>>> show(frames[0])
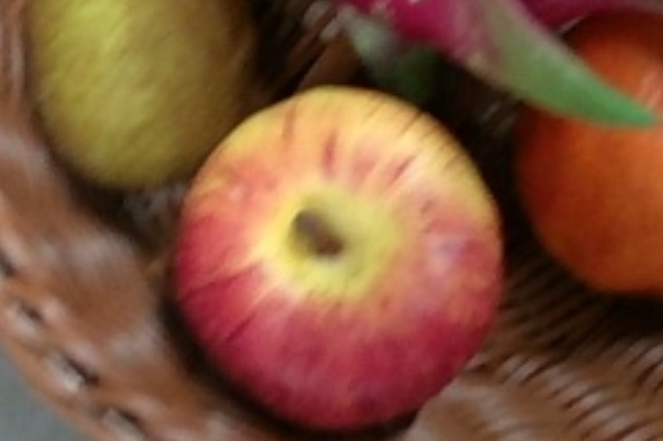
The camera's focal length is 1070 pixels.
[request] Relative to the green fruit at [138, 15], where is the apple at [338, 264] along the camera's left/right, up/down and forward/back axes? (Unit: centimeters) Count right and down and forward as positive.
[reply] 4.1, 5.2, -0.9
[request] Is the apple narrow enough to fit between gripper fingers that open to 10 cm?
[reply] yes
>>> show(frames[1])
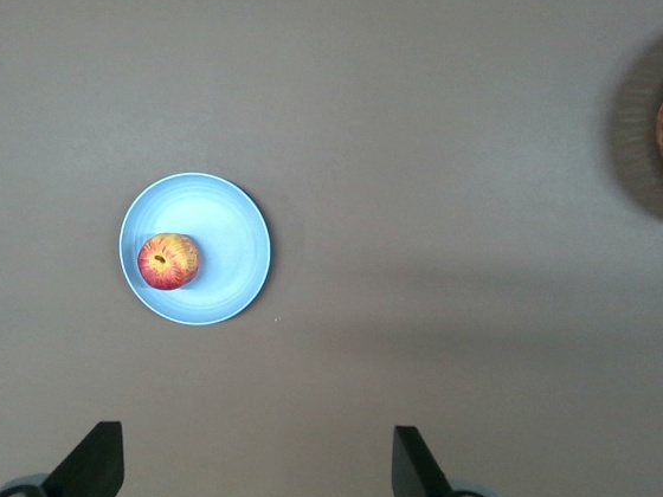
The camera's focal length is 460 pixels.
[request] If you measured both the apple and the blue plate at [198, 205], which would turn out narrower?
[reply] apple
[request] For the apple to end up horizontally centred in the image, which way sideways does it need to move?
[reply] right
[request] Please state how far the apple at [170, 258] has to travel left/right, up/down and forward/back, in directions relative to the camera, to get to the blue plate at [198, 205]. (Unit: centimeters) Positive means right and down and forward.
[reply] 2.6, -7.3, 4.6
